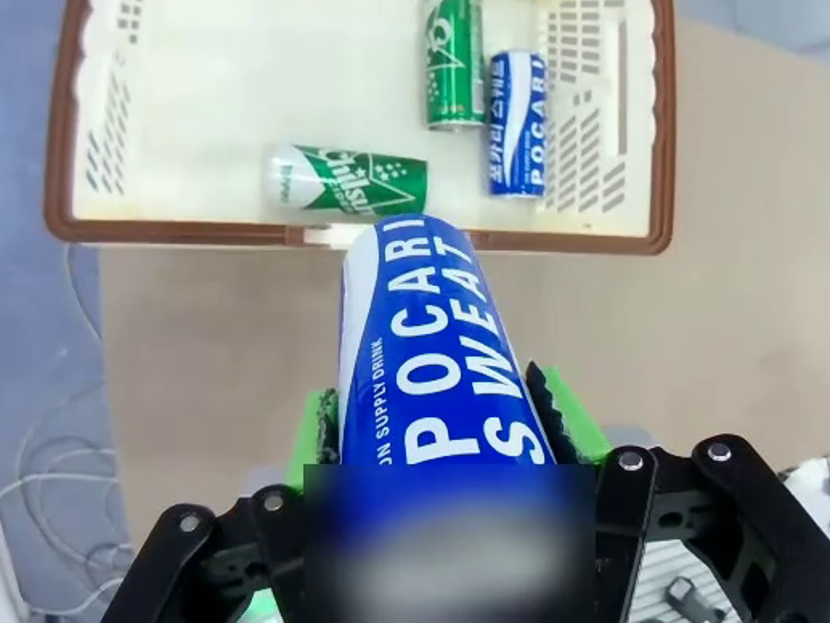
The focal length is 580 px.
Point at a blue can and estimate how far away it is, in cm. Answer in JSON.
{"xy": [516, 69], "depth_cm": 50.1}
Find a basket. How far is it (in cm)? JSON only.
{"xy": [244, 12], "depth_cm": 46.7}
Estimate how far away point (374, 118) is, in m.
0.509
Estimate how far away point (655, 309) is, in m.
0.622
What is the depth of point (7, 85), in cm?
109.7
